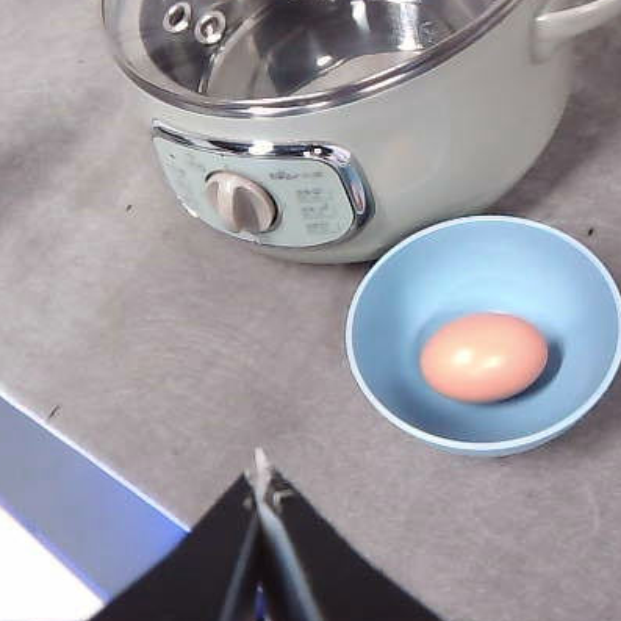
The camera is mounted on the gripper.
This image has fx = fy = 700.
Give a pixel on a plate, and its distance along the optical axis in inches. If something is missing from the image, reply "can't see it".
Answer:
x=405, y=293, 14 inches
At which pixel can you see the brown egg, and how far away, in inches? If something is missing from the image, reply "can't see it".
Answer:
x=485, y=357, 13 inches
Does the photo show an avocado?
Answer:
Nope.
